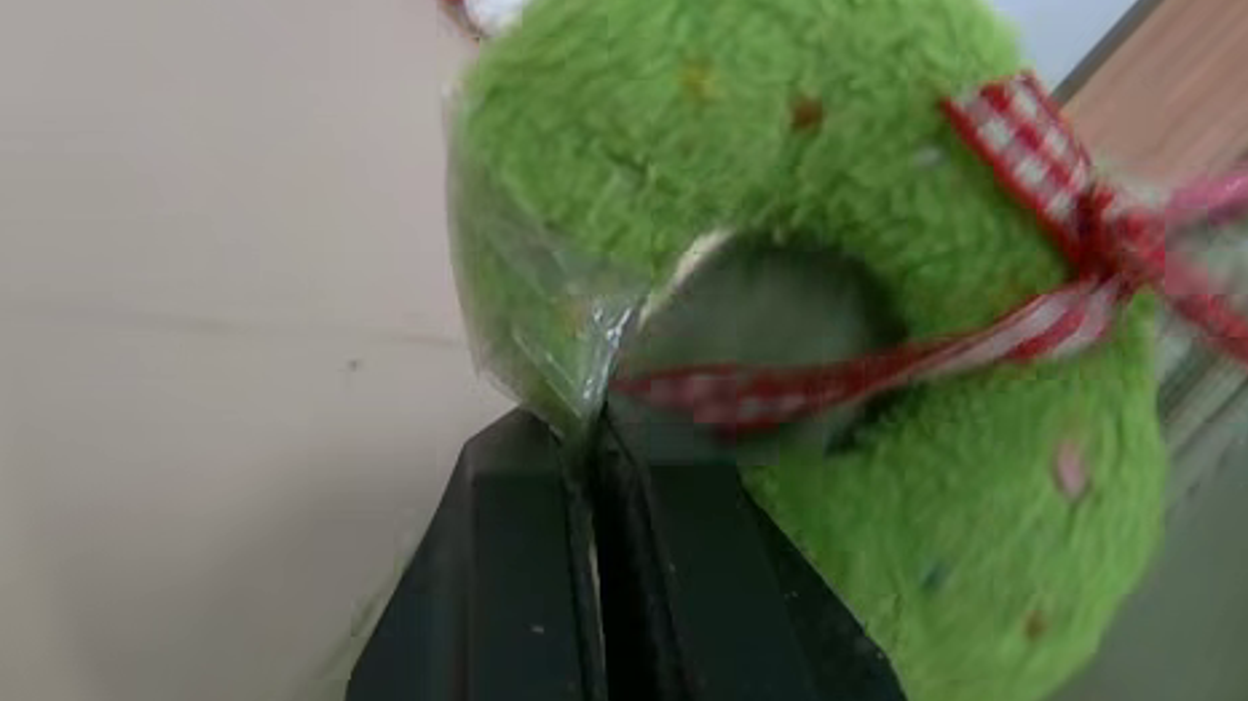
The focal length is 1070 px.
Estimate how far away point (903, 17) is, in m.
0.086
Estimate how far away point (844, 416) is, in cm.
10.1
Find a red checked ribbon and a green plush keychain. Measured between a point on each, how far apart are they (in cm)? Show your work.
Red checked ribbon: at (1112, 239), depth ≈ 8.8 cm
Green plush keychain: at (775, 78), depth ≈ 8.6 cm
Offset in the image plane ≈ 3.2 cm
Depth offset = 8.8 - 8.6 = 0.2 cm
Distance = √(offset in the image plane² + depth offset²) = √(3.2² + 0.2²) = 3.2 cm
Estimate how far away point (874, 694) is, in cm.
6.3
